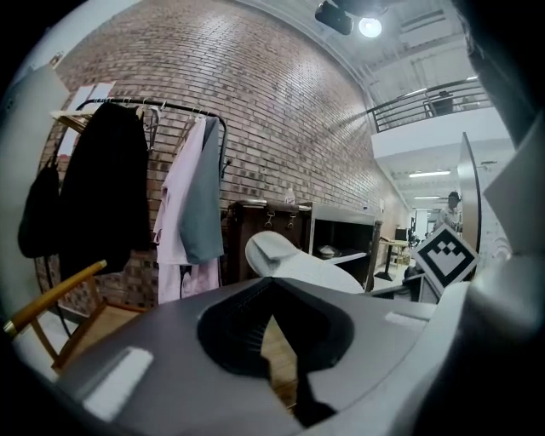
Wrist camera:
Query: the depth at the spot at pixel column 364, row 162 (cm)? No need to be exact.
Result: The camera is 204 centimetres from the spot at pixel column 364, row 162.
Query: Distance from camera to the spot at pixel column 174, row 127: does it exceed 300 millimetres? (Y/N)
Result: Y
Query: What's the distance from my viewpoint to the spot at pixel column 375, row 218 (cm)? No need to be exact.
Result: 91 centimetres.
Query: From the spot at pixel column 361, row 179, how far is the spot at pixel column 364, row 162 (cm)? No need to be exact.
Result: Just about 48 centimetres.
